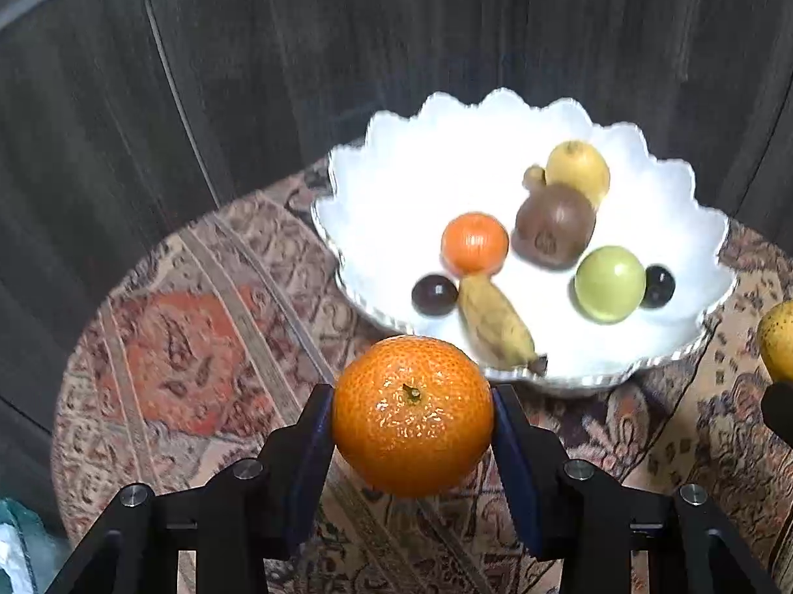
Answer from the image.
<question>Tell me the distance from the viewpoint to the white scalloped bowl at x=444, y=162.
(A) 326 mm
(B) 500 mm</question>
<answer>(A) 326 mm</answer>
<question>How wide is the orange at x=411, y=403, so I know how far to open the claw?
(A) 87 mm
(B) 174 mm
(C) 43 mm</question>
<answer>(C) 43 mm</answer>
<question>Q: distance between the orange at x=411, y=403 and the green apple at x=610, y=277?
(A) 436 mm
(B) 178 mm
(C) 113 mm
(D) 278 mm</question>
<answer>(B) 178 mm</answer>
